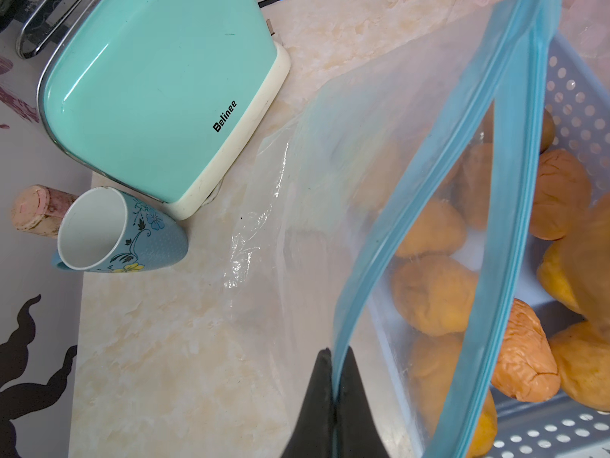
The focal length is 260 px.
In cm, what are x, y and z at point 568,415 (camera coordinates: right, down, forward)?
(22.8, 15.1, 20.2)

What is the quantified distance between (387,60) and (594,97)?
0.779ft

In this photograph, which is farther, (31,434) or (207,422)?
(31,434)

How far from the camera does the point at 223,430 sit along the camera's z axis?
0.299 m

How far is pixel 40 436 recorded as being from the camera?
373 millimetres

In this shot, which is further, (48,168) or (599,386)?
(48,168)

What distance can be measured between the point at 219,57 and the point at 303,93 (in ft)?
0.425

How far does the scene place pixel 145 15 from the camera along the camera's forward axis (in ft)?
0.724

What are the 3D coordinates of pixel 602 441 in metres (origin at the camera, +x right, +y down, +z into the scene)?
(0.219, 0.147, 0.170)

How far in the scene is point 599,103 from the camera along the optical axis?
0.199 metres

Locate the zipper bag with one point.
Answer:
(357,159)

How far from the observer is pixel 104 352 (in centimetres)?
36.3

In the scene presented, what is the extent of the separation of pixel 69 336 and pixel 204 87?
16.01 inches

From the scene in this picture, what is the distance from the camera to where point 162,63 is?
0.247 meters

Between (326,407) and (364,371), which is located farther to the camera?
(364,371)

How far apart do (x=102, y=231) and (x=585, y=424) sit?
48.3cm

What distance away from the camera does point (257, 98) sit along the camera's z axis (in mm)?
348

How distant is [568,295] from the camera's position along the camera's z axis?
0.661 ft
